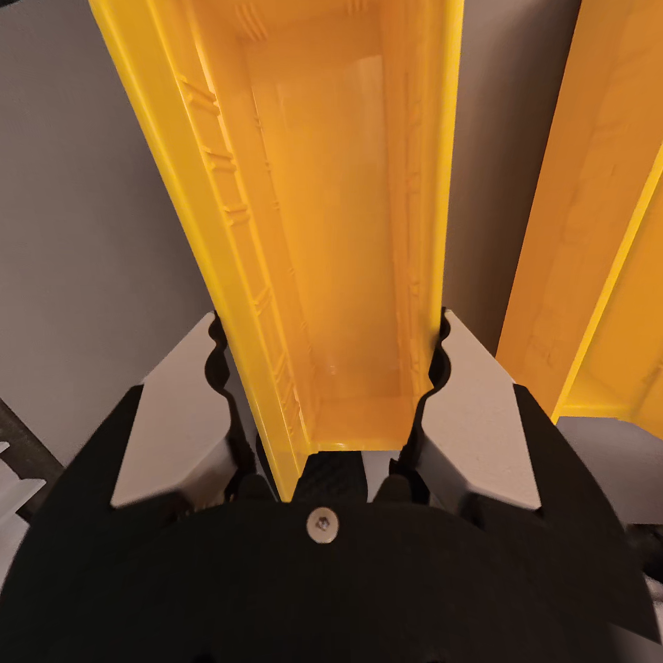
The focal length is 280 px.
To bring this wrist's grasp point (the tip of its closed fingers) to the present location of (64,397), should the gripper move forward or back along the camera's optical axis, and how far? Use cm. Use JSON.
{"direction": "forward", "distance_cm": 19.6}

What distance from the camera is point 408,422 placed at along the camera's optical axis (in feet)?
0.74

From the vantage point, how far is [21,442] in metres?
1.68

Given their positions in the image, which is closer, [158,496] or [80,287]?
[158,496]

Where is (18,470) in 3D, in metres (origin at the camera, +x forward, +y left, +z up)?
(1.832, 2.064, -0.918)

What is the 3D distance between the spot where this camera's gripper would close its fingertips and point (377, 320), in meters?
0.08

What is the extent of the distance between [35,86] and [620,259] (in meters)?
0.37

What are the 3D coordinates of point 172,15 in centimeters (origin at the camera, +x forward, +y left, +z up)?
(10.4, 5.9, 11.8)

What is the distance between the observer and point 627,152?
0.384 feet

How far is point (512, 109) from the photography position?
0.18m

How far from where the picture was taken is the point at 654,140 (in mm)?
105

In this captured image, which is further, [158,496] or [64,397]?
[64,397]

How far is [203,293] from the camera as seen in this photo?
10.30 inches

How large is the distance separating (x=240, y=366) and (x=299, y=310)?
0.296 feet

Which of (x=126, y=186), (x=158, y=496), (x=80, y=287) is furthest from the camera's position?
(x=80, y=287)

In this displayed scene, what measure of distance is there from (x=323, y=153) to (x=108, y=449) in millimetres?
184

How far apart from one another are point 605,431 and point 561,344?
8.88 inches

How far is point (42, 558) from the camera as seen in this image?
0.163ft

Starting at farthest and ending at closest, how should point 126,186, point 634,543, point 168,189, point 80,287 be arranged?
1. point 634,543
2. point 80,287
3. point 126,186
4. point 168,189

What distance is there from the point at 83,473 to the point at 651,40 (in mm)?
236

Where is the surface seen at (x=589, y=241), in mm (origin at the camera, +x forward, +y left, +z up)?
(138, -128, 44)

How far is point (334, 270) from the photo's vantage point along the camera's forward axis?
0.698ft

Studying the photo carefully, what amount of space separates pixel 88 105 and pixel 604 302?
34.5cm

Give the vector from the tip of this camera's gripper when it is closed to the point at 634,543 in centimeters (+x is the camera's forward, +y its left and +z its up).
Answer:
(27.7, -46.8, -34.2)

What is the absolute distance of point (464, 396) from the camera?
0.264 ft

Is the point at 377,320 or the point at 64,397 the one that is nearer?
the point at 377,320

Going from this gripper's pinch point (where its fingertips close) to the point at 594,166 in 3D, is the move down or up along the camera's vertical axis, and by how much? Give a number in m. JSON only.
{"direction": "up", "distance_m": 0.067}
